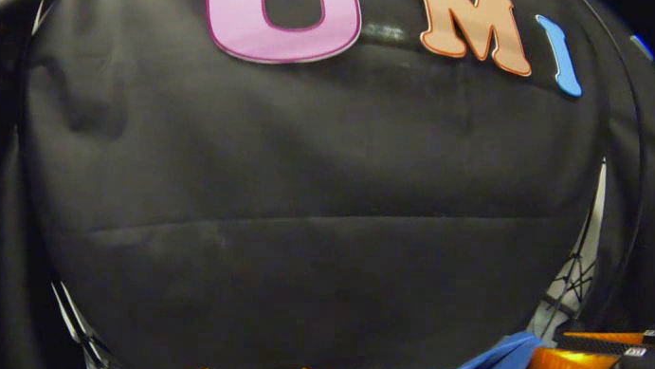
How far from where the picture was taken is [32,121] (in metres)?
0.322

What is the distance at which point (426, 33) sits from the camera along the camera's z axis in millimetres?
473

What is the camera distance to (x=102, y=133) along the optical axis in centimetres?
38.5

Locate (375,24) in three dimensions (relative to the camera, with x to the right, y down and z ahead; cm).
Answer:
(10.3, -32.4, 46.5)

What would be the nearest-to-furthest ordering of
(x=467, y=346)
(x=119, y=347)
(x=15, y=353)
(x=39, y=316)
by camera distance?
(x=15, y=353) → (x=39, y=316) → (x=119, y=347) → (x=467, y=346)

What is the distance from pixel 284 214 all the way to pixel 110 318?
41.5 centimetres

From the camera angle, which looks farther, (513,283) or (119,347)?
(513,283)

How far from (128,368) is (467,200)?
0.839 meters

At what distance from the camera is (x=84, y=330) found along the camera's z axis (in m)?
0.389

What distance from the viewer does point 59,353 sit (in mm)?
283

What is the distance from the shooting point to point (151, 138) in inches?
16.42

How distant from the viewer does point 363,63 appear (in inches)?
18.69

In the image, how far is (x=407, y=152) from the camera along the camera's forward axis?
512mm

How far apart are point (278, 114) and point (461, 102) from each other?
0.339 meters

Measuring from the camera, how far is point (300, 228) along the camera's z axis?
1.606 feet

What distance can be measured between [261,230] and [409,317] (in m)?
0.384

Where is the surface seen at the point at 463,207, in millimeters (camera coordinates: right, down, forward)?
(270, 37, 554)

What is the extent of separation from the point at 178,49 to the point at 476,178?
58.7 centimetres

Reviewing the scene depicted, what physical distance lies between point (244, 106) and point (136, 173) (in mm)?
208

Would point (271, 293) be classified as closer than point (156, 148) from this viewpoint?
No

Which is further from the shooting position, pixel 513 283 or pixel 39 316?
pixel 513 283

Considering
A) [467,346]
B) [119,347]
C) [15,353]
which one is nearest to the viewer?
[15,353]

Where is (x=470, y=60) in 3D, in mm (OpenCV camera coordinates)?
(292, -285, 502)
